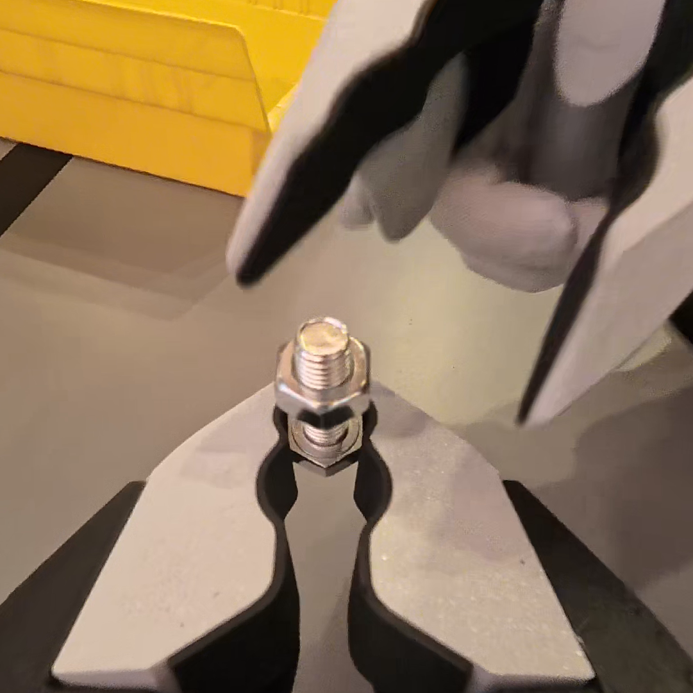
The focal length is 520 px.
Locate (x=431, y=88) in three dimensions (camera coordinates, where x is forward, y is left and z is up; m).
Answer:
(0.124, -0.018, 0.053)

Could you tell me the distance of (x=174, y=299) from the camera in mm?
304

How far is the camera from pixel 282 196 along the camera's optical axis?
0.095 meters

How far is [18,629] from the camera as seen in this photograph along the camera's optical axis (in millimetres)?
60

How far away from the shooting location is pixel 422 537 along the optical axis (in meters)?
0.078

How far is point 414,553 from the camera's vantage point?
7.5 centimetres

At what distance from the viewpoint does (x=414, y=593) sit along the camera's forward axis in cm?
6.8

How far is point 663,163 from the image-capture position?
0.265 feet

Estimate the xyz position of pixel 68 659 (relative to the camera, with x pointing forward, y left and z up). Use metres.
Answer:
(0.057, 0.035, -0.039)

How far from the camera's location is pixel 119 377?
260 millimetres

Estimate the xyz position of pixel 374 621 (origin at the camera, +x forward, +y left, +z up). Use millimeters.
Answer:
(64, -4, -38)

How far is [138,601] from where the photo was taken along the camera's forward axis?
65mm
